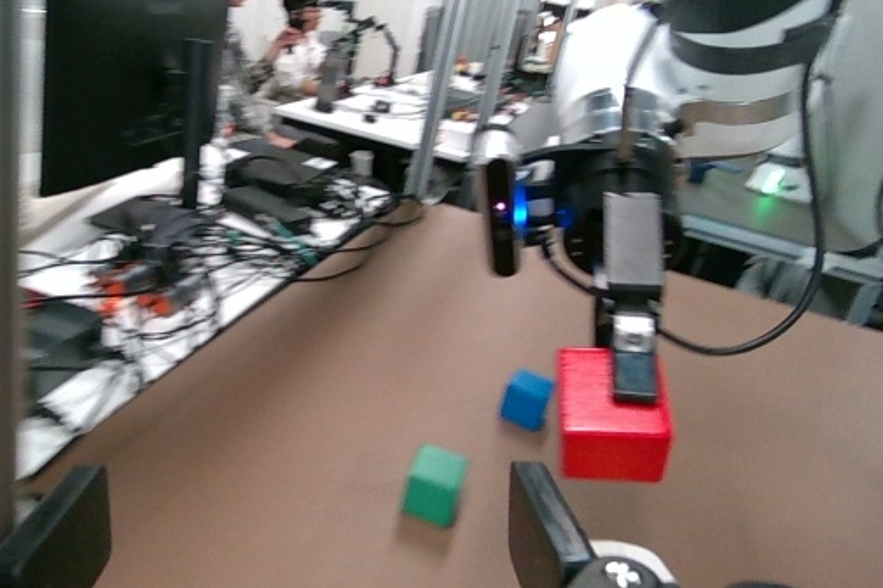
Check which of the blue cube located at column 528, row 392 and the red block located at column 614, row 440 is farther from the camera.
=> the blue cube
